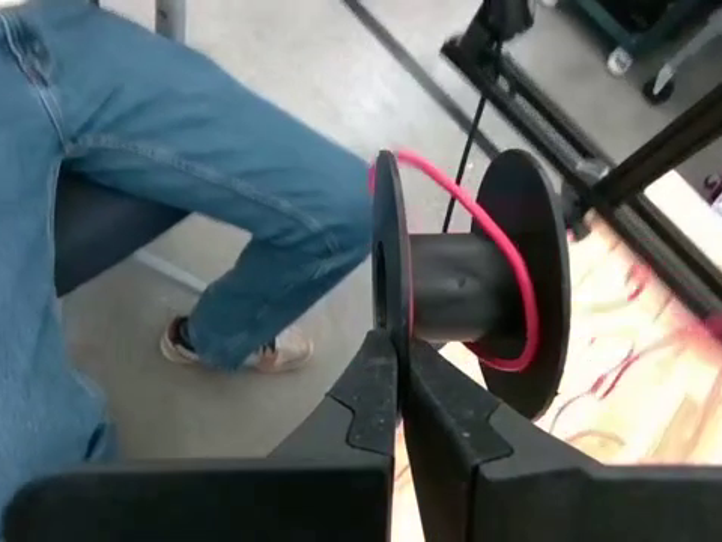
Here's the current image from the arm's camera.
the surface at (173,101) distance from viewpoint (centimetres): 62.0
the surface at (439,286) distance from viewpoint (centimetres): 12.2
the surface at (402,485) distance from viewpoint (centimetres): 38.8
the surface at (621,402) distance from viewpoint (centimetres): 48.7
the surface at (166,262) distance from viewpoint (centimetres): 107.0
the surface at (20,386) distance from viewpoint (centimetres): 39.7
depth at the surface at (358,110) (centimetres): 159.0
